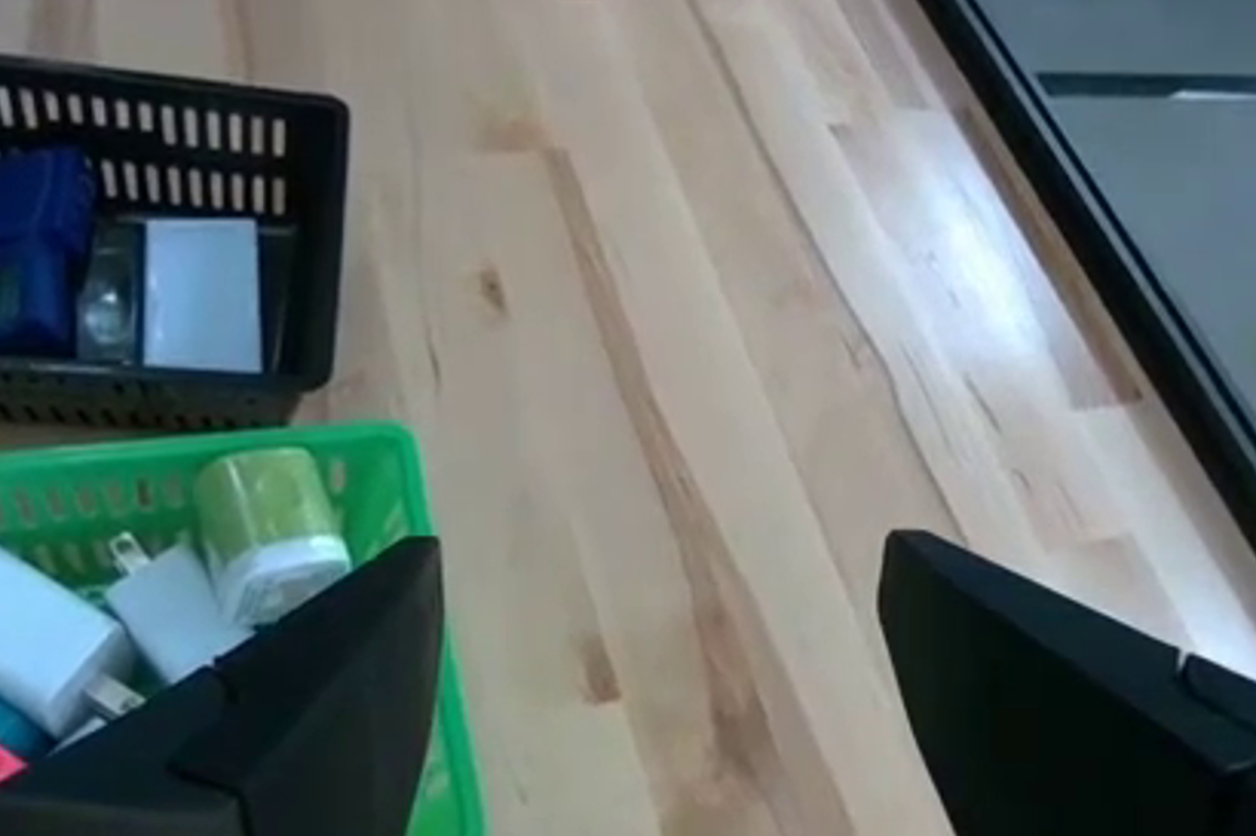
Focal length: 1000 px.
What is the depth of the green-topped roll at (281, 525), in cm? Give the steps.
Actual span ≈ 3.2 cm
Edges: (203, 554), (333, 506)
Span in pixels = √((333 − 203)² + (554 − 506)²) = 139 px
Distance from the camera = focal length × actual span / span in pixels = 1000 × 3.2 / 139 = 23.0 cm
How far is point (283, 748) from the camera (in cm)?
6.3
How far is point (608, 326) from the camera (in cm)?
37.4
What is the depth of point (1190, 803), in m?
0.061
